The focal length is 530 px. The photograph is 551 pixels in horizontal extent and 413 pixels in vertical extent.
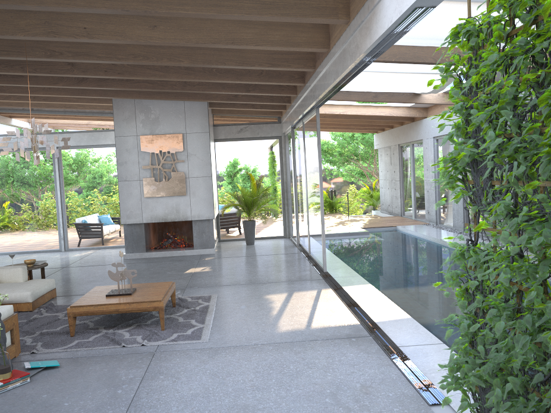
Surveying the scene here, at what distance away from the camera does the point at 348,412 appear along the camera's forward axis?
144 inches

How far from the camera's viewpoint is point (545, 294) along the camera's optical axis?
2.08m

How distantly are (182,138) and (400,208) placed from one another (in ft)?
30.4

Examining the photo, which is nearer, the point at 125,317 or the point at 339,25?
the point at 339,25

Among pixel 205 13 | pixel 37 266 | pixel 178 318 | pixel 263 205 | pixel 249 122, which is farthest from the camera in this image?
pixel 249 122

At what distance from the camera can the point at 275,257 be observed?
10692mm

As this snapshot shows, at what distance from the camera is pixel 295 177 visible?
12.0 meters

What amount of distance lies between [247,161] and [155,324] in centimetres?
808

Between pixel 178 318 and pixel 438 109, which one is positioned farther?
pixel 438 109

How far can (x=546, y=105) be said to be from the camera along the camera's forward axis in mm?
1924

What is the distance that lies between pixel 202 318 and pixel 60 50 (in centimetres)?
419

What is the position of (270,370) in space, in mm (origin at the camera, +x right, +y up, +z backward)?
(-41, -1404, -4509)

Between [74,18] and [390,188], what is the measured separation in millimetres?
14692

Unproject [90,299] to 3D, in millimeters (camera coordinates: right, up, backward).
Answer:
(-2140, -1070, -6068)

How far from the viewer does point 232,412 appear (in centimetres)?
375

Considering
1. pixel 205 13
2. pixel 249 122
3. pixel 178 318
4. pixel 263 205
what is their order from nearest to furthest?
pixel 205 13
pixel 178 318
pixel 263 205
pixel 249 122

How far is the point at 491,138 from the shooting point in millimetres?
2162

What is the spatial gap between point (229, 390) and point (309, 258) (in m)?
6.31

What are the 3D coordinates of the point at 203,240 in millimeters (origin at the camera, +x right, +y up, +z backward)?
(-1612, -759, -11796)

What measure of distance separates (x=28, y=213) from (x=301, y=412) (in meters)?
11.8

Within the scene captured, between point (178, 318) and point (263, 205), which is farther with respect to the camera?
point (263, 205)

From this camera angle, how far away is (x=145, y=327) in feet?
19.6

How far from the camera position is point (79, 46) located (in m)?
7.27
